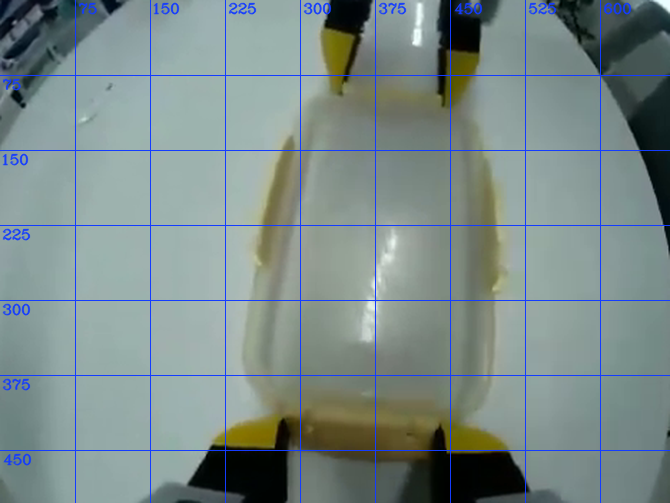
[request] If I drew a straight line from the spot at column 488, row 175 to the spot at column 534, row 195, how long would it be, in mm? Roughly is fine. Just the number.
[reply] 34
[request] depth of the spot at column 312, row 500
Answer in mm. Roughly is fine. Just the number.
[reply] 104
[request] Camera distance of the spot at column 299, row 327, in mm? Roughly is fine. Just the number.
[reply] 129
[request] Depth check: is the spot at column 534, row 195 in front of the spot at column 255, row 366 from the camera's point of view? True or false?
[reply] false
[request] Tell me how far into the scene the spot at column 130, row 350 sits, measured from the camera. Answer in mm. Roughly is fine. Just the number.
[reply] 138
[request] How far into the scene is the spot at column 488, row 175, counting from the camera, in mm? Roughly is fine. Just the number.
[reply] 148
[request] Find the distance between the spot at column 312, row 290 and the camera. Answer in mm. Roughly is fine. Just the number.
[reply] 135
